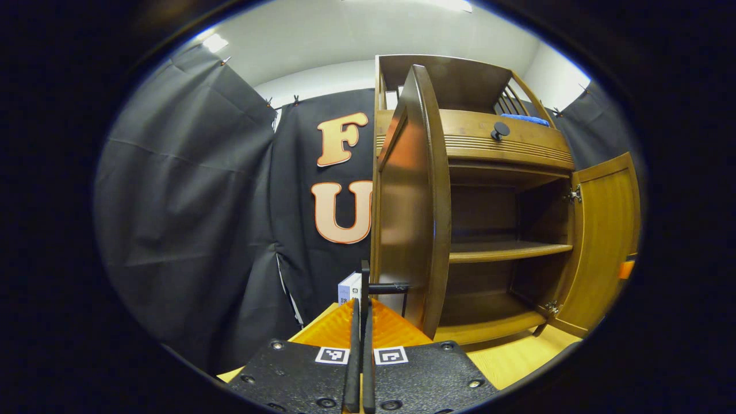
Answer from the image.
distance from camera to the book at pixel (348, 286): 19.5 inches
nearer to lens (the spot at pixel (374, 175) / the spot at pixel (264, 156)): the spot at pixel (374, 175)
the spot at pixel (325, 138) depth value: 34.8 inches
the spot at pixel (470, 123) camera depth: 13.3 inches
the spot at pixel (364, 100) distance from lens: 33.9 inches
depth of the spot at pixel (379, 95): 17.8 inches
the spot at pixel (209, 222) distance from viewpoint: 20.5 inches
